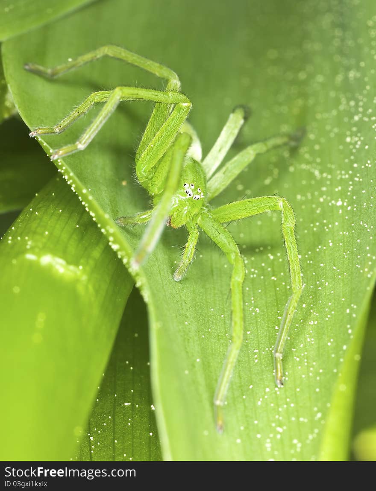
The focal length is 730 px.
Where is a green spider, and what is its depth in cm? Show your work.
Position in the image: (187, 186)
Edges: (101, 48), (281, 384)
Apparent span = √((281 - 101)² + (384 - 48)²) = 381 px
True span ≈ 2.8 cm
Distance from the camera = focal length × true span / apparent span = 730 × 2.8 / 381 = 5.4 cm
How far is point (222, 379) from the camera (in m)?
0.044
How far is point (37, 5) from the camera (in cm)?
5.2
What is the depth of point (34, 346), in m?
0.042
